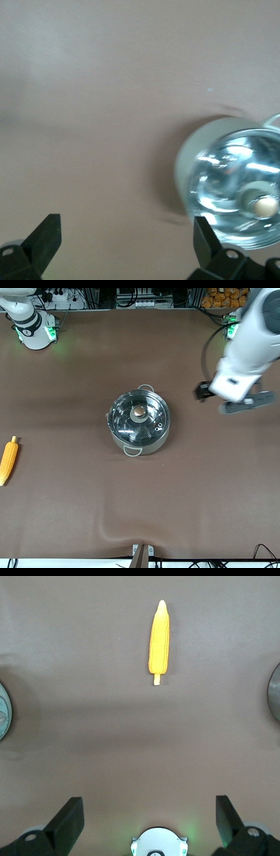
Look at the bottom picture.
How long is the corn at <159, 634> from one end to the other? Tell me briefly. Somewhere around 21.1 centimeters.
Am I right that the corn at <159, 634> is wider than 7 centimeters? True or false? False.
